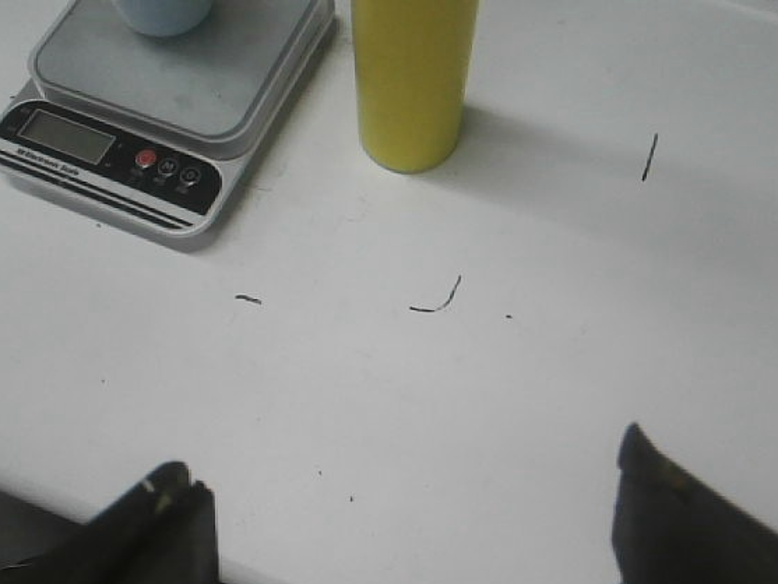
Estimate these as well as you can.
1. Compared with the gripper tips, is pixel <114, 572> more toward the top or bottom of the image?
bottom
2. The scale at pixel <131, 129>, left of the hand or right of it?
left
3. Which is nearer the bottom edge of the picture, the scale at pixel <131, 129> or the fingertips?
the fingertips
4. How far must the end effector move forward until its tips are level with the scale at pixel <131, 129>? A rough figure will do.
32 cm
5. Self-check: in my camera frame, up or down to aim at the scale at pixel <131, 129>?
up
